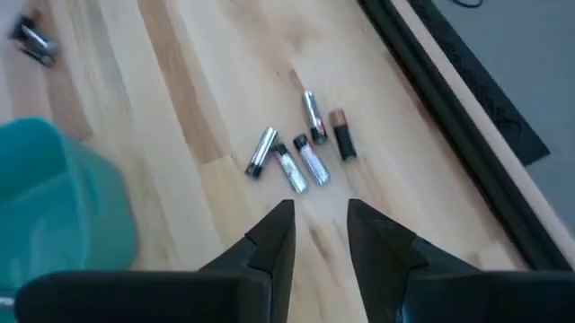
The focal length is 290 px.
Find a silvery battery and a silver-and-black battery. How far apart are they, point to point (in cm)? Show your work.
Silvery battery: at (294, 175), depth: about 26.2 cm
Silver-and-black battery: at (314, 164), depth: about 26.3 cm
Offset in the image plane: about 2.1 cm
Depth offset = 26.3 - 26.2 = 0.1 cm
Distance = sqrt(offset in the image plane^2 + depth offset^2) = sqrt(2.1^2 + 0.1^2) = 2.1 cm
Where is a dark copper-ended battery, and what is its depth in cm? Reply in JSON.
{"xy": [338, 120], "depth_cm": 27.4}
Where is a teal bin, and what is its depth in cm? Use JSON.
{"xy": [66, 220], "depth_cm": 28.5}
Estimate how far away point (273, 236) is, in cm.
7.5
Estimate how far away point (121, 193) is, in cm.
27.7
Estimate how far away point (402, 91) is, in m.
0.283
